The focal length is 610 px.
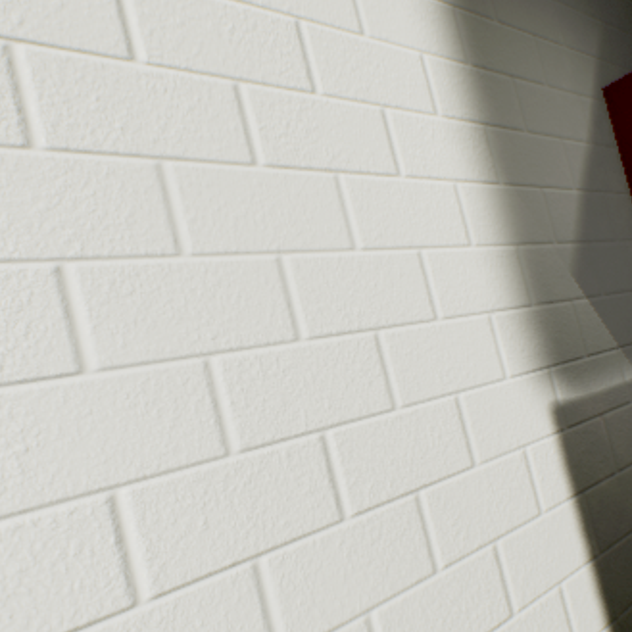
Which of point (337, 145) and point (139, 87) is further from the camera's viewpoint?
point (337, 145)

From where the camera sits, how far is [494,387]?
4.78 feet

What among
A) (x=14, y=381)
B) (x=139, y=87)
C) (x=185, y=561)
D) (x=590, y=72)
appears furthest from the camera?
(x=590, y=72)

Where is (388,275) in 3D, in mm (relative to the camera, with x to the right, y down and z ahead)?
(152, -78, 1325)

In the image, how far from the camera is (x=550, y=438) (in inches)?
61.0

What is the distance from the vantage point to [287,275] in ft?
3.76

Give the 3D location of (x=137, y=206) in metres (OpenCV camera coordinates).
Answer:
(-0.28, -0.17, 0.99)

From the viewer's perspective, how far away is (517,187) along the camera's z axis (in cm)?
176

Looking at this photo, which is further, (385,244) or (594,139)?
(594,139)

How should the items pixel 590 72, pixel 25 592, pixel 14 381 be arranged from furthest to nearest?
pixel 590 72 → pixel 14 381 → pixel 25 592

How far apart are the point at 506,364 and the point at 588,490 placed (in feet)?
1.43

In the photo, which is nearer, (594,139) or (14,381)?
(14,381)

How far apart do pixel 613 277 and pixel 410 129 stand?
923mm

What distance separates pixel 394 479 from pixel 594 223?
124cm

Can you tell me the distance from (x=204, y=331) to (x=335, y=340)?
28cm

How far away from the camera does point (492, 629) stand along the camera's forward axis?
1.24 meters

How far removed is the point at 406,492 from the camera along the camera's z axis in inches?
46.7

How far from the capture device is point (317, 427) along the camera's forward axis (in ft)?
3.59

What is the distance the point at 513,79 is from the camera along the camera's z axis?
1.90 meters

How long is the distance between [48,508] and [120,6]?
82 centimetres

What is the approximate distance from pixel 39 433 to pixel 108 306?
0.70ft

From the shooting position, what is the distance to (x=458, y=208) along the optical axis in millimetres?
1551

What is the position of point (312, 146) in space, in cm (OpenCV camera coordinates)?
(-1, -33, 128)
